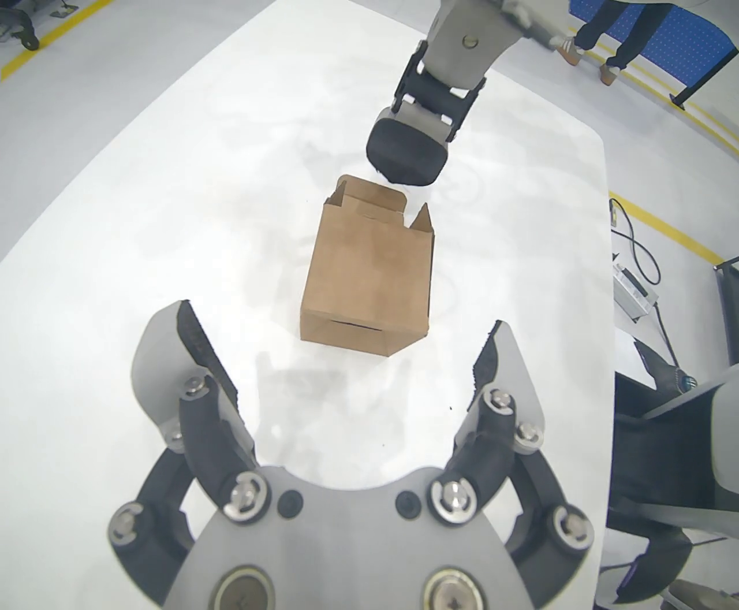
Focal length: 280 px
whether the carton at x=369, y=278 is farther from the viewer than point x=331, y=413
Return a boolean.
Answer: false
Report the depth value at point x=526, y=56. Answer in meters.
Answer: 1.679 m
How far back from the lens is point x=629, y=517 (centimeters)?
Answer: 47.7 cm
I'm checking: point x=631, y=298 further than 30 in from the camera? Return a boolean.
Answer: true
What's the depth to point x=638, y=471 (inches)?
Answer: 19.3 in
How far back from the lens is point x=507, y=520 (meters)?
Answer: 0.220 m
